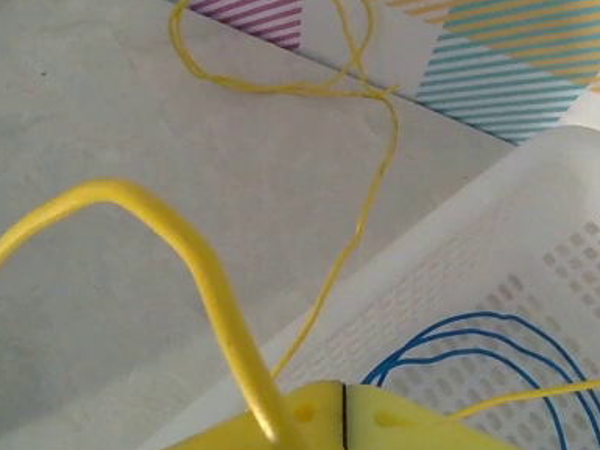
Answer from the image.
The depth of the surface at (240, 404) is 251 mm.
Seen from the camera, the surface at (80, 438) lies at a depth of 344 mm.
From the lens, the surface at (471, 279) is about 353 mm away.
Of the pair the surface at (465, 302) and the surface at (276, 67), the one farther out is the surface at (276, 67).
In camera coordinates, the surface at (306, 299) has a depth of 370 mm.
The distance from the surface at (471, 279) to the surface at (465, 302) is 15 mm.
